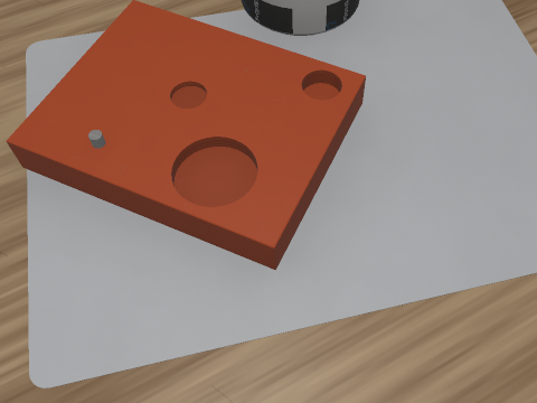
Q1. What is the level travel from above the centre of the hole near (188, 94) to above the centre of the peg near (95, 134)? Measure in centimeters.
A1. ~5 cm.

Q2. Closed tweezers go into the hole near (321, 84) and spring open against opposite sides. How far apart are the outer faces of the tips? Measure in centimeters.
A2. ~2 cm.

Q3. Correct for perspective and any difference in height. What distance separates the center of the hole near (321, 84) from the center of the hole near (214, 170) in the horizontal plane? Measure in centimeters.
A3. ~7 cm.

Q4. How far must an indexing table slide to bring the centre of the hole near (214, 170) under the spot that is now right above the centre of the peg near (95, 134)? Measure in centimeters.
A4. ~6 cm.

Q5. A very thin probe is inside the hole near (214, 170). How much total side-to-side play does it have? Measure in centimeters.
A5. ~4 cm.

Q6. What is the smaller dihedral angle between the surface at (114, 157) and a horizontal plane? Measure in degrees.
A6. ~0°.

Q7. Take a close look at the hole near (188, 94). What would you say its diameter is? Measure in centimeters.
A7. ~2 cm.

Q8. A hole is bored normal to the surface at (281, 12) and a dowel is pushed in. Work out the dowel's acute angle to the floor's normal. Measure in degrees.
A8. ~90°.

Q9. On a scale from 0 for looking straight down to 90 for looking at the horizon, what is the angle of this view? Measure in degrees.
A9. ~33°.

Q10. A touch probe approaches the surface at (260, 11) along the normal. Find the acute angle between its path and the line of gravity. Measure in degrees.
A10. ~90°.

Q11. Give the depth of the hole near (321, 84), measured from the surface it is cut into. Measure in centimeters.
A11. ~1 cm.

